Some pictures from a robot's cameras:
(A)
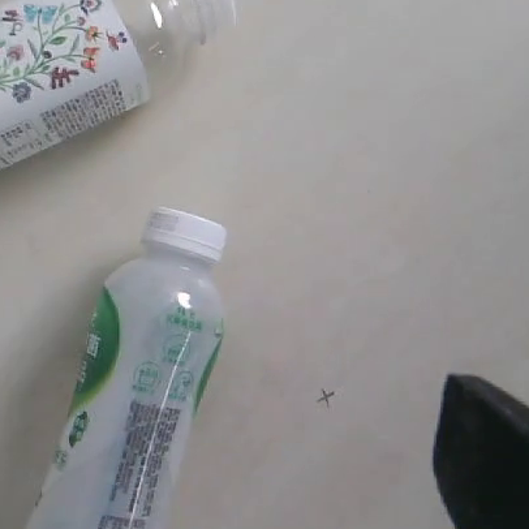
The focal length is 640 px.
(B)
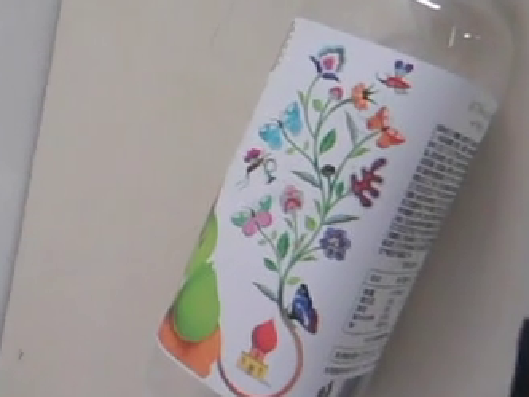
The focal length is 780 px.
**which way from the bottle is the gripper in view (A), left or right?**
Right

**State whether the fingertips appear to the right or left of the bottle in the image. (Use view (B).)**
Left

